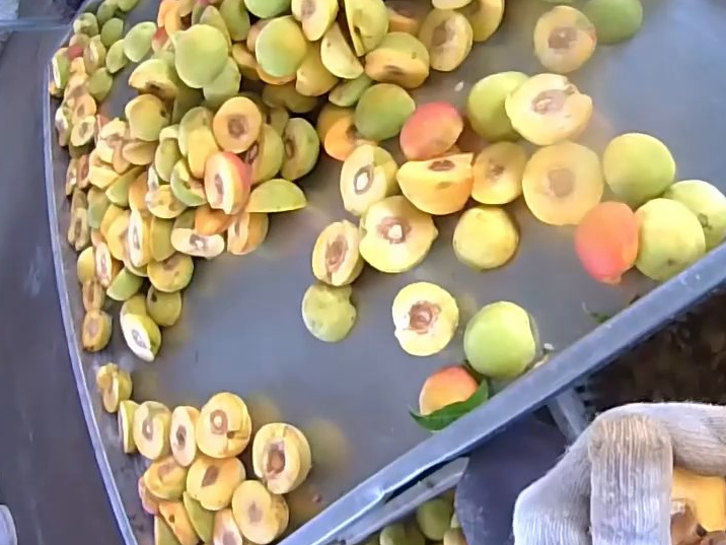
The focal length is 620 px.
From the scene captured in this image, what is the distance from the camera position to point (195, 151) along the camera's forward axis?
634mm

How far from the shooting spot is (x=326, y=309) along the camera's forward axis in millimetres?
579

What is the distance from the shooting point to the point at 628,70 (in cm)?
45.7

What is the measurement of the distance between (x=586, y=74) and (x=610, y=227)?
164 millimetres

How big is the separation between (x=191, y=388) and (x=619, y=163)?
1.821 feet

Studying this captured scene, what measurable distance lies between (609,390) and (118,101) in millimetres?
930

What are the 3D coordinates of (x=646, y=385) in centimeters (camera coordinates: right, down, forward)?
(32.8, 13.2, 66.2)

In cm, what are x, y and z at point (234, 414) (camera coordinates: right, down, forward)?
(-14.1, 14.2, 63.6)

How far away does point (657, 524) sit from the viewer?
157mm

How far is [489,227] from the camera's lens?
48.9 centimetres

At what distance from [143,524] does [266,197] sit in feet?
1.476

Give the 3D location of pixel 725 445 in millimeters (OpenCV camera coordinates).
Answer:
(114, 56, 168)

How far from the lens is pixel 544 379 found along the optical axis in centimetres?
40.9

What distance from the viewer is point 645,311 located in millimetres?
375

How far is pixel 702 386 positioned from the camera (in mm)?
629

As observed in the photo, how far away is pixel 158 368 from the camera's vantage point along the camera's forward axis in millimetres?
784
